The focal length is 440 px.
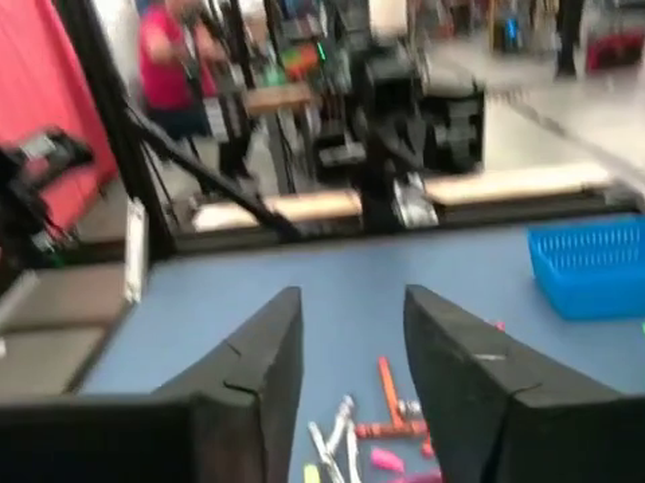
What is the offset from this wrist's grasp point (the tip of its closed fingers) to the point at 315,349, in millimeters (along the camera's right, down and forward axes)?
(-16, 102, 376)

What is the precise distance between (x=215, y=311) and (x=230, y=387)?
0.536 meters

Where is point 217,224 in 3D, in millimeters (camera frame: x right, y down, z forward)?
(-202, -32, 830)

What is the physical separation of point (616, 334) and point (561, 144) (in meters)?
2.935

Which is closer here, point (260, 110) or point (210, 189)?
point (210, 189)

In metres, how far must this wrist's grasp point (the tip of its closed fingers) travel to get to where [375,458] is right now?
0.295

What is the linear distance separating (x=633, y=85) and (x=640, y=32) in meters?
0.527

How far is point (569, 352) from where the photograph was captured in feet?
1.422

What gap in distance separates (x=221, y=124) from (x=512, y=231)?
8.119ft

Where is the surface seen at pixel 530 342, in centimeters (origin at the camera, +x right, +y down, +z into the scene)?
(21.1, 10.4, 45.1)

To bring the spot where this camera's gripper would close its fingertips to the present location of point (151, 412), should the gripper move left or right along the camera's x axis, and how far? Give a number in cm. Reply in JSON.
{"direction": "left", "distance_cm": 2.1}

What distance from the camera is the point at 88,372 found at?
1.659 feet

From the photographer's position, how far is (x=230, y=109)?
109.48 inches

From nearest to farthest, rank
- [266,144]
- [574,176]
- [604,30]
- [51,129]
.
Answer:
[574,176]
[51,129]
[266,144]
[604,30]

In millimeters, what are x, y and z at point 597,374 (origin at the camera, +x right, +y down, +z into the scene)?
(252, 123, 405)

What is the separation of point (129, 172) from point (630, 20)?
5251mm

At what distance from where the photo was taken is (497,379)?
0.065 m

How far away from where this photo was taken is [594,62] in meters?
4.155

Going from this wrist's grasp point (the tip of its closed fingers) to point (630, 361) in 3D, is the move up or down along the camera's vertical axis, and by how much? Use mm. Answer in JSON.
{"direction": "down", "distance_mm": 94}

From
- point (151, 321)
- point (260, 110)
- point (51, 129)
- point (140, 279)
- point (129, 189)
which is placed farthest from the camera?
point (260, 110)

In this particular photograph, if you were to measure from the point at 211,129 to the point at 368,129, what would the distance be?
2.615 meters

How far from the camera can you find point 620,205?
65.3cm

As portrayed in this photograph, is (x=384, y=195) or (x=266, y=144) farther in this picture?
(x=266, y=144)

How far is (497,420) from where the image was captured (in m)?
0.066

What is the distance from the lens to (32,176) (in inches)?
34.46

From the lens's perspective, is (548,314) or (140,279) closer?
(548,314)

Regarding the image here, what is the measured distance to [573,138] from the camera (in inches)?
119.40
